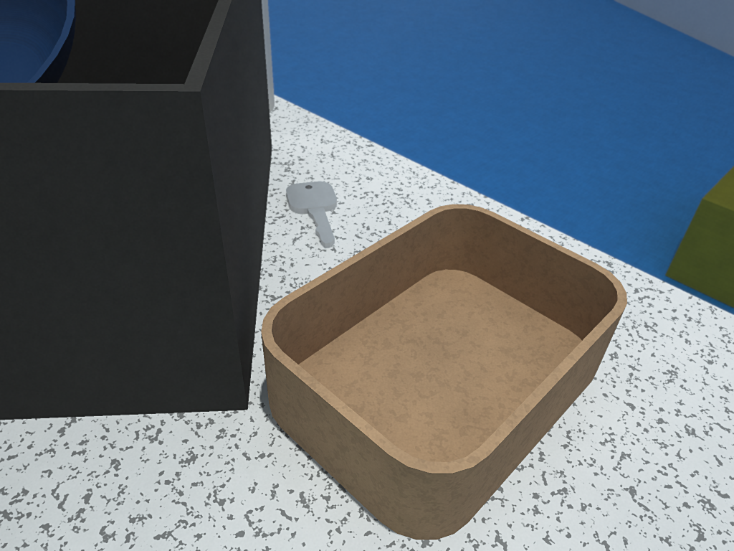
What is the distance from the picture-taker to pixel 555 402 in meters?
0.193

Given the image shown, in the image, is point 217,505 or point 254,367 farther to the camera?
point 254,367

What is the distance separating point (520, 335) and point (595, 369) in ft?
0.108

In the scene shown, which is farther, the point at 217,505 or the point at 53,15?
the point at 53,15

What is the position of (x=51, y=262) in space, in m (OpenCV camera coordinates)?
(-0.088, -0.004, 0.163)

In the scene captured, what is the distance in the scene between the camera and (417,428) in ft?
0.673

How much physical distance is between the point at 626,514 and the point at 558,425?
3.6 cm

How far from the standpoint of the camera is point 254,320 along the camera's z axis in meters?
0.240

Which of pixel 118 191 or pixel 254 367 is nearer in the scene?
pixel 118 191

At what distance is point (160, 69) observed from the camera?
324 mm

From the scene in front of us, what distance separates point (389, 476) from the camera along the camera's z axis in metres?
0.163

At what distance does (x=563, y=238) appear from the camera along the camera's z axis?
0.302 m

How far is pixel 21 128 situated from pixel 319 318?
117mm

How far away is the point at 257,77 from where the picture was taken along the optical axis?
0.278m

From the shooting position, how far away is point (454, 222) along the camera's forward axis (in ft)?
0.842

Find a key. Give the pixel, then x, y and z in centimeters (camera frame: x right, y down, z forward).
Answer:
(314, 205), at (-2.8, -3.7, 31.0)

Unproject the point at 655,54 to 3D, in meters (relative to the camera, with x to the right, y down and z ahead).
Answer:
(1.460, -1.119, 2.940)

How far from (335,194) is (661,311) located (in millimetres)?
175
